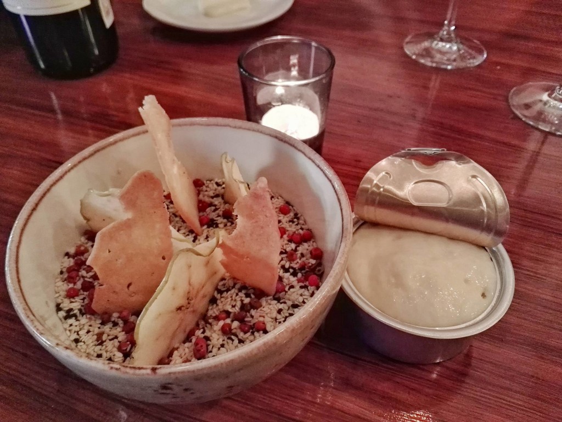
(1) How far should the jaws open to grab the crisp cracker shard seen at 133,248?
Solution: 3.6 cm
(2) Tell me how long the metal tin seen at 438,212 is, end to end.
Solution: 10.5 cm
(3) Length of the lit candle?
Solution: 3.6 cm
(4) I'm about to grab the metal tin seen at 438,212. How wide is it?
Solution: 7.3 cm
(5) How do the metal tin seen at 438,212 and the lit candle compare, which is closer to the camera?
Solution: the metal tin
